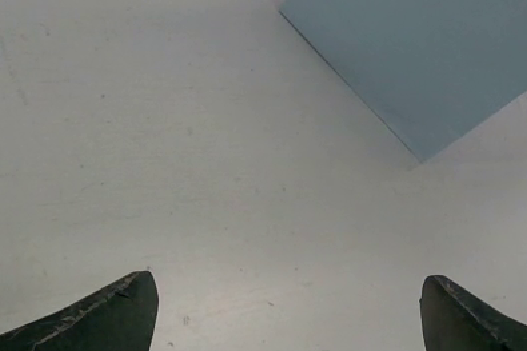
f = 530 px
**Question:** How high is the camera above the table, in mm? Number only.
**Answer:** 366

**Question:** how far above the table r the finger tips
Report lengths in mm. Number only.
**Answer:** 233

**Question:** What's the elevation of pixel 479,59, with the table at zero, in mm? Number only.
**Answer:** 123

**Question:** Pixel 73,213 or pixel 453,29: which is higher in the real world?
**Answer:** pixel 453,29

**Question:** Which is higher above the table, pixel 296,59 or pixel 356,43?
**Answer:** pixel 356,43

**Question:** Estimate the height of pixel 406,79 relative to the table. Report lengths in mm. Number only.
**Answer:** 56

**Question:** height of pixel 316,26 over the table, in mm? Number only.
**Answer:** 23

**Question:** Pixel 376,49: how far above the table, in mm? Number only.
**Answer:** 55

